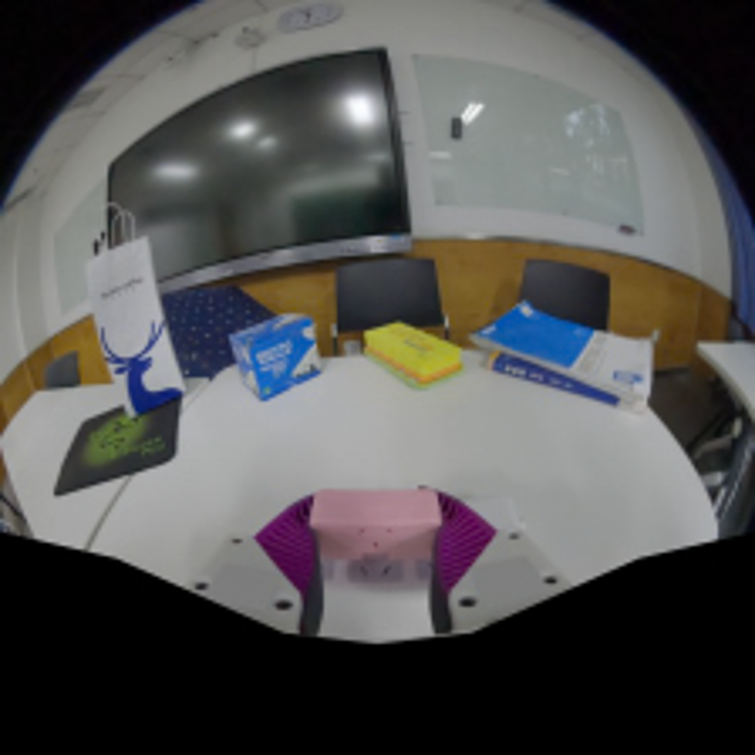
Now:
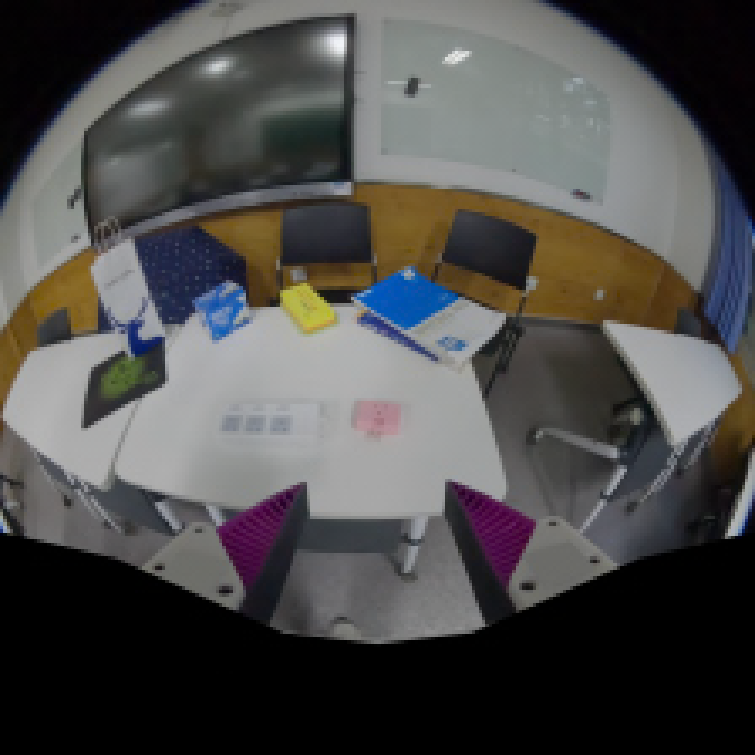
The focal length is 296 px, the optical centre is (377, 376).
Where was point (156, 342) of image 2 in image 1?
[170, 396]
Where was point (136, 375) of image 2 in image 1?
[132, 441]
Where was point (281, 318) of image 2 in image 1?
[369, 369]
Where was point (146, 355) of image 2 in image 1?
[153, 414]
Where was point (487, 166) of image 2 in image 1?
[541, 211]
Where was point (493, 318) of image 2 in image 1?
[640, 347]
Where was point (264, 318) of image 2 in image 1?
[341, 369]
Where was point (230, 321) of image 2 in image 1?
[289, 370]
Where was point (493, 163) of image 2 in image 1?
[546, 207]
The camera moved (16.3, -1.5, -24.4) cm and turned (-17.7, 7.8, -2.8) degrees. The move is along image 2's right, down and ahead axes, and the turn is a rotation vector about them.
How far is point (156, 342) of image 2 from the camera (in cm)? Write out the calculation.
Match in image 1: (170, 396)
Lens distortion: too large to triangulate
Estimated depth ~ 60.3 cm
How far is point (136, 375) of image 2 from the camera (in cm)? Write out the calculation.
Match in image 1: (132, 441)
Lens distortion: too large to triangulate
Estimated depth ~ 52.5 cm
